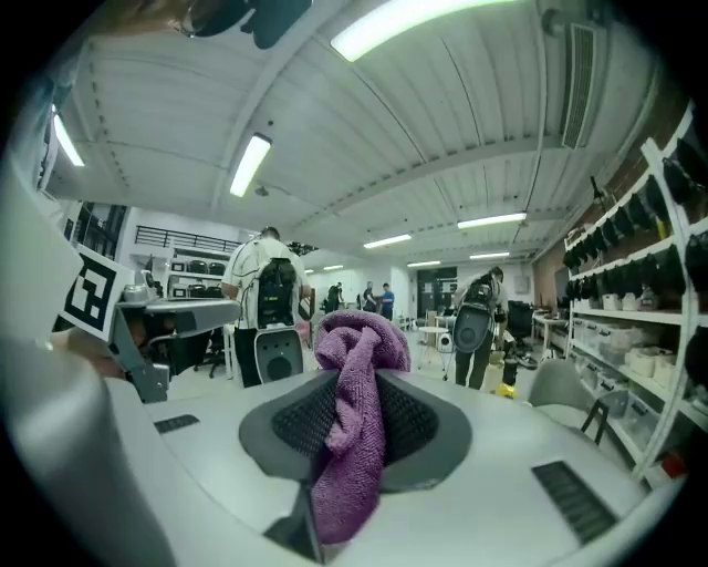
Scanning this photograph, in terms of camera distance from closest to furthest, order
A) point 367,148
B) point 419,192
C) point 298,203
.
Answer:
point 367,148 → point 419,192 → point 298,203

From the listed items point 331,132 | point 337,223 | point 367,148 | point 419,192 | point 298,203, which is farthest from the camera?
point 337,223

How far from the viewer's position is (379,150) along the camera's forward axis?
5.677ft

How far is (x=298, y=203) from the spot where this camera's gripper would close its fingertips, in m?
3.487

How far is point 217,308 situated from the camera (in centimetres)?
15.1

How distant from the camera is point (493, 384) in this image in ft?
4.820

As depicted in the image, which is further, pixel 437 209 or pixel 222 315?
pixel 437 209

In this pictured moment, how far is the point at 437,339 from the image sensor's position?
12.005 feet

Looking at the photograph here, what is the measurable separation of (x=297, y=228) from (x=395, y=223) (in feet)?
7.931

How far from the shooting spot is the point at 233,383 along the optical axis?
5.569 feet

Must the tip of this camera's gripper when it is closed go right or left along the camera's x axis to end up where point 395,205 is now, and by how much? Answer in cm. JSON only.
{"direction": "right", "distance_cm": 74.1}

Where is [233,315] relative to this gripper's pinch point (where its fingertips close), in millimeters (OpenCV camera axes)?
(-138, -20, 63)

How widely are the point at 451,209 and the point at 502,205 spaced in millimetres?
1024

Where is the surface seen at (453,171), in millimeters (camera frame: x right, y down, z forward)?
(1187, -1440, 1677)

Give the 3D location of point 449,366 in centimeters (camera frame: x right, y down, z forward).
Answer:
(161.6, 139.5, 257.0)

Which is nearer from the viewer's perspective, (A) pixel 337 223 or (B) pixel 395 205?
(B) pixel 395 205

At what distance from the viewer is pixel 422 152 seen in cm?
167.8

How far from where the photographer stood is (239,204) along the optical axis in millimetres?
2777

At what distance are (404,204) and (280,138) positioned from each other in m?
2.332

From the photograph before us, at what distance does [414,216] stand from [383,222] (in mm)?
728

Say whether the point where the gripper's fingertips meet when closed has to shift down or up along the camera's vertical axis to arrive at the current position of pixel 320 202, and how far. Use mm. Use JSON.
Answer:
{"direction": "up", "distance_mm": 1651}

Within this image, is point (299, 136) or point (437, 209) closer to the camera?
point (299, 136)

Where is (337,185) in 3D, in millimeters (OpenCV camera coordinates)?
(-319, -1635, 2458)

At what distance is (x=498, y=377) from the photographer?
1449 mm

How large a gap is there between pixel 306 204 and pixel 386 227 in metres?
2.007

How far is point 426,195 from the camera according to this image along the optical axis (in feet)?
8.537

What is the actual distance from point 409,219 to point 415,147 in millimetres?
2014
